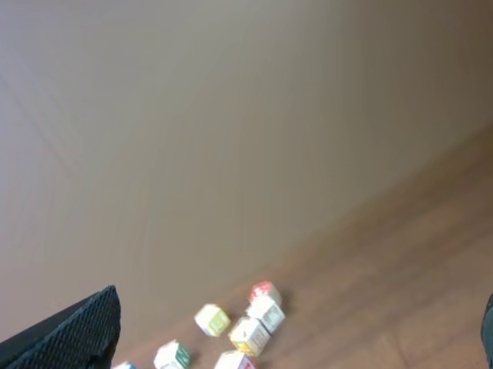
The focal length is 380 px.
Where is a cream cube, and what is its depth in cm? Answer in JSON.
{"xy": [233, 367], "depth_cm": 41.0}
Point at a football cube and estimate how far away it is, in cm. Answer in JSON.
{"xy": [249, 335], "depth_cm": 44.8}
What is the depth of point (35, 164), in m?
0.56
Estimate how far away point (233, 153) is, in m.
0.61
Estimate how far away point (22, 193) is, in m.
0.57
